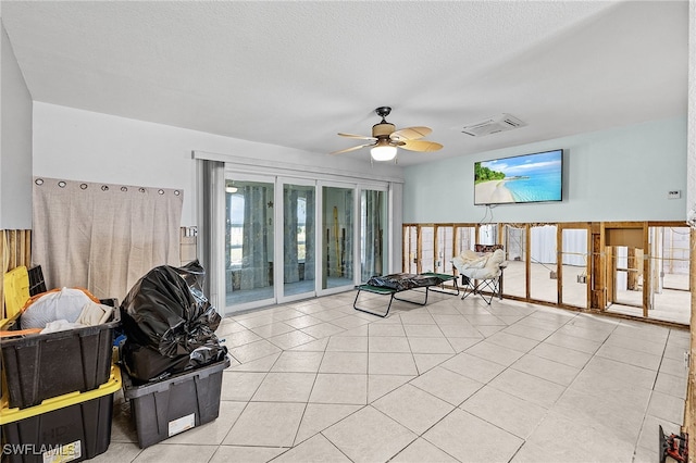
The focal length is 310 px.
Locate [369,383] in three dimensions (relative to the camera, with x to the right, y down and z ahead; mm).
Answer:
(166, 1184, 2428)

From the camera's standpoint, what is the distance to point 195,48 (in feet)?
7.15

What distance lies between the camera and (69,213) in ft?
10.4

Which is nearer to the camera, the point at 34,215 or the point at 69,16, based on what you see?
the point at 69,16

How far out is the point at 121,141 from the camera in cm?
352

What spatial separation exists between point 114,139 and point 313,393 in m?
3.46

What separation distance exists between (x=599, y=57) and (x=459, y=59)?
40.9 inches

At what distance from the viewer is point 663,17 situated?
188 cm

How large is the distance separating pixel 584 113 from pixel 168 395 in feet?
15.3

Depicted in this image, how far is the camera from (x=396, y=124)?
374 centimetres

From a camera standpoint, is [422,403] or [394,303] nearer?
[422,403]

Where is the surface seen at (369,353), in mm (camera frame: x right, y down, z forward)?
(203, 1170, 2975)

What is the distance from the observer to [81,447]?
5.38ft

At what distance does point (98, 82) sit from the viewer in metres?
2.67

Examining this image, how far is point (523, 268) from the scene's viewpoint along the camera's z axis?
5.77 meters

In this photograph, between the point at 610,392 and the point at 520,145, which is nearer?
the point at 610,392

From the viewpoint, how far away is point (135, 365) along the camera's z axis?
1795 millimetres

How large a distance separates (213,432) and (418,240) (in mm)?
5203

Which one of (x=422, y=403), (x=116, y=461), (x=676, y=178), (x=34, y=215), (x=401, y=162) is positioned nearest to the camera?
(x=116, y=461)

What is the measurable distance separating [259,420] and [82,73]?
118 inches

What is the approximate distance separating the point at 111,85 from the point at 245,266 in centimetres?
278

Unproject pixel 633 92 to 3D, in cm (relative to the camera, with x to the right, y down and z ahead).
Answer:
(273, -132, 297)

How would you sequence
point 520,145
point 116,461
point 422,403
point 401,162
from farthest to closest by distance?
point 401,162 → point 520,145 → point 422,403 → point 116,461
